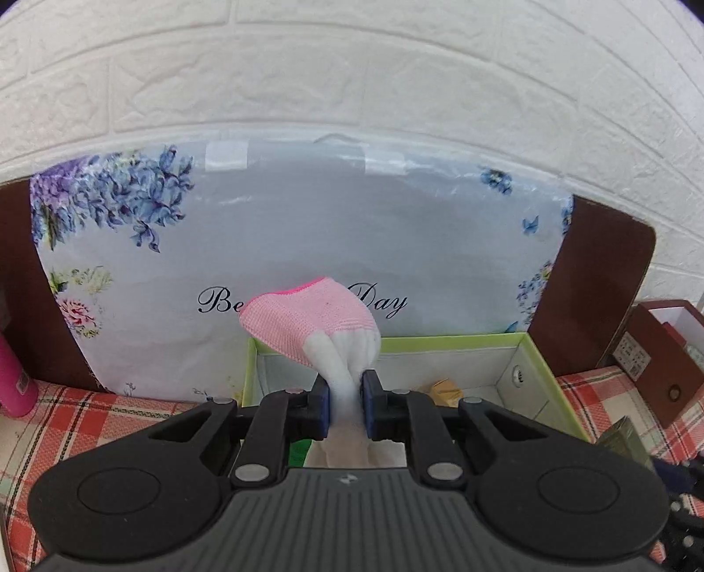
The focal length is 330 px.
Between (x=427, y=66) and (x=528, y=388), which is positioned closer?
(x=427, y=66)

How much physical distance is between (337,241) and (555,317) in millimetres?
271

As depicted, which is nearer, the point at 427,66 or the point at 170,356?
the point at 427,66

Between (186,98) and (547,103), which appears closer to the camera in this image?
(186,98)

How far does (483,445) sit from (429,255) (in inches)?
7.90

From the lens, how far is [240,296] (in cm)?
25.1

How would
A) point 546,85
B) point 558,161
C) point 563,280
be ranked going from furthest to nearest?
1. point 563,280
2. point 558,161
3. point 546,85

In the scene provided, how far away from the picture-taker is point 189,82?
0.573ft

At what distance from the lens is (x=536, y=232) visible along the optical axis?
0.836 ft

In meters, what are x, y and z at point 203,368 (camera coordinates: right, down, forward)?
(-0.141, 0.069, 0.294)

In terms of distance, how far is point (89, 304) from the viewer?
0.229 m

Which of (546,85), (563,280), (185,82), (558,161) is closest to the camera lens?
(185,82)

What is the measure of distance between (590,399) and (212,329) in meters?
0.471

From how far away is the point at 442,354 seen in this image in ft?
1.020

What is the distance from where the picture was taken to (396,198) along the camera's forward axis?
225 mm

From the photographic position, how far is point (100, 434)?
9.88 inches

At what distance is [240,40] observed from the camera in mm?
164

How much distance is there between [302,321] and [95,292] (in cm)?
21.2

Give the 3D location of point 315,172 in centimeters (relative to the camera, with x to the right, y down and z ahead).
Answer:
(-2.1, -8.4, 20.7)

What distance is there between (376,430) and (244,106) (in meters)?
0.217

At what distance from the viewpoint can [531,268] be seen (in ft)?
0.908

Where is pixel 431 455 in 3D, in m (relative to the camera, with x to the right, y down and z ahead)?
(0.019, 0.035, 0.065)

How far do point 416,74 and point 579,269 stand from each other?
0.849ft
